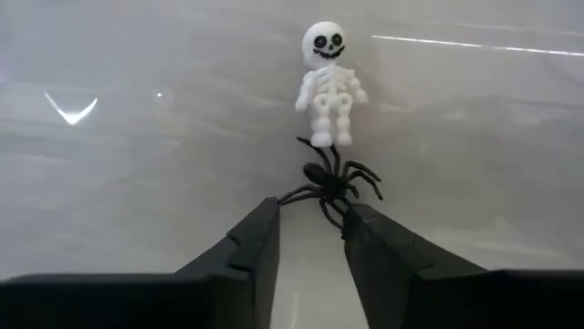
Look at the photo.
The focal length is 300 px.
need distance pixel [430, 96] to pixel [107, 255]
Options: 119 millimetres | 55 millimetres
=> 119 millimetres
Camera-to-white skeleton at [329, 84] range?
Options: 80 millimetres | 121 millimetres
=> 80 millimetres
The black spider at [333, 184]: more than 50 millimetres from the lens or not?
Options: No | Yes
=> Yes
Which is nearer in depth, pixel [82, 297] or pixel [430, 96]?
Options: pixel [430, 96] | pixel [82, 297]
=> pixel [82, 297]
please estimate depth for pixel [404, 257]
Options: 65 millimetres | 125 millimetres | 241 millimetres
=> 65 millimetres
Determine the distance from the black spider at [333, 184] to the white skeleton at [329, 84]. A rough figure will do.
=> 30 millimetres
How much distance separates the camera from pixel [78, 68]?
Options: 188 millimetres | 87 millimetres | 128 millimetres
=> 87 millimetres
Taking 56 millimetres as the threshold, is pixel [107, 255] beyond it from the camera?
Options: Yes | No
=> Yes
